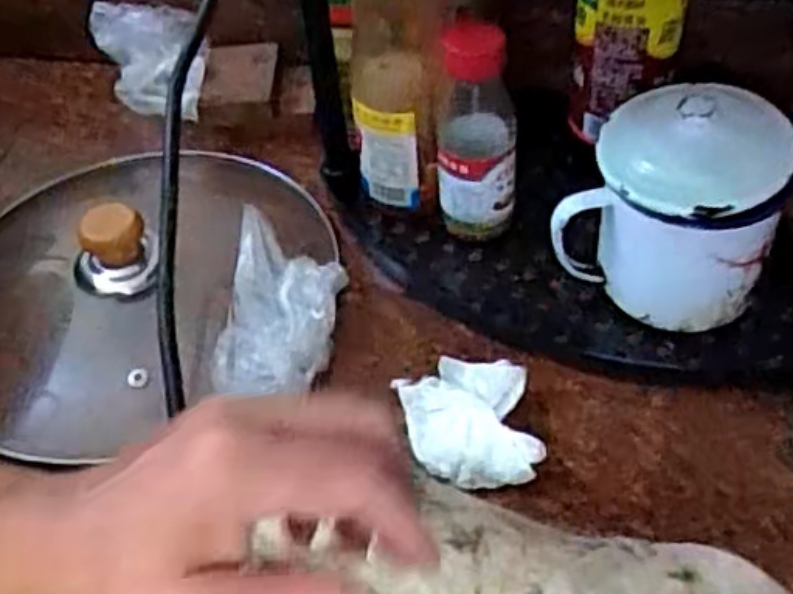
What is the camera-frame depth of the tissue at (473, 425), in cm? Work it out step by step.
Edges: (408, 444), (544, 445)
True size across the view ≈ 6.8 cm
Apparent size = √((544 − 408)² + (445 − 444)²) = 136 px
Focal length ≈ 920 px
Depth = focal length × true size / apparent size = 920 × 6.8 / 136 = 46.0 cm
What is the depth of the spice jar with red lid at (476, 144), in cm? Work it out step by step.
Edges: (476, 20), (476, 241)
True size across the view ≈ 12.6 cm
Apparent size = 241 − 20 = 221 px
Depth = focal length × true size / apparent size = 920 × 12.6 / 221 = 52.5 cm
